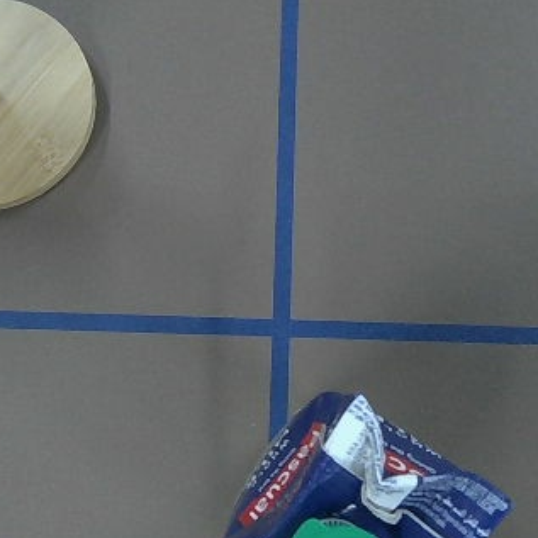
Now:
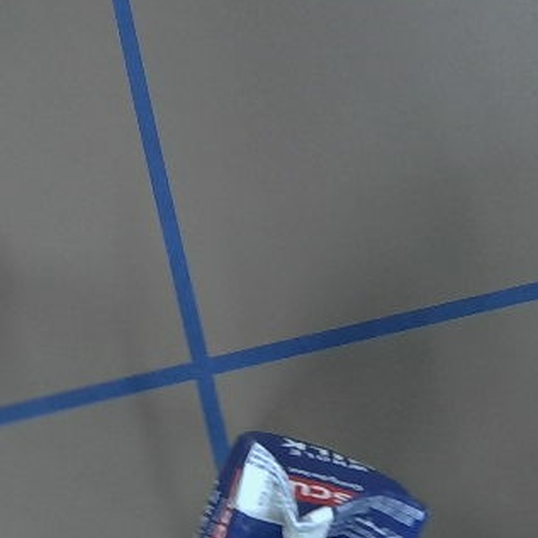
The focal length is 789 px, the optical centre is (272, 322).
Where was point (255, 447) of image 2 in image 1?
[359, 398]
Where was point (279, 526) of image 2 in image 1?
[359, 481]
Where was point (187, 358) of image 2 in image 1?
[269, 315]
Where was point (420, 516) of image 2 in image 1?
[502, 507]
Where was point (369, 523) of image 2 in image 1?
[447, 502]
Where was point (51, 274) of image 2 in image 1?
[159, 200]
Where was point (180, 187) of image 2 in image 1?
[304, 148]
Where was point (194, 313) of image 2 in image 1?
[287, 273]
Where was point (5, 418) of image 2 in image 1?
[82, 327]
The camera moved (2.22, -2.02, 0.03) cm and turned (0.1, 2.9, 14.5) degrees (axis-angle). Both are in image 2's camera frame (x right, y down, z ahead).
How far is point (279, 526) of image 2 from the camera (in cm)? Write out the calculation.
Same point in image 1: (359, 481)
Lens distortion: small
Corrected for the turn = (359, 481) rotated by (-0.1, -2.9, -14.5) degrees = (356, 460)
Disparity in x = 356 - 279 = 77 px
Pixels from centre = 356 - 272 = 84 px
Depth = (focal length × move right - pixels from centre × move ahead) / disparity = (789 × 2.22 - 84 × 0.03) / 77 = (1751.58 - 2.52) / 77 = 1749.06 / 77 = 22.7 cm
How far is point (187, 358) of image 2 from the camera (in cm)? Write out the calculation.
Same point in image 1: (269, 315)
Lens distortion: small
Corrected for the turn = (269, 315) rotated by (-0.1, -2.9, -14.5) degrees = (228, 322)
Disparity in x = 228 - 187 = 41 px
Pixels from centre = 228 - 272 = -44 px
Depth = (focal length × move right - pixels from centre × move ahead) / disparity = (789 × 2.22 - (-44) × 0.03) / 41 = (1751.58 - (-1.32)) / 41 = 1752.9 / 41 = 42.8 cm
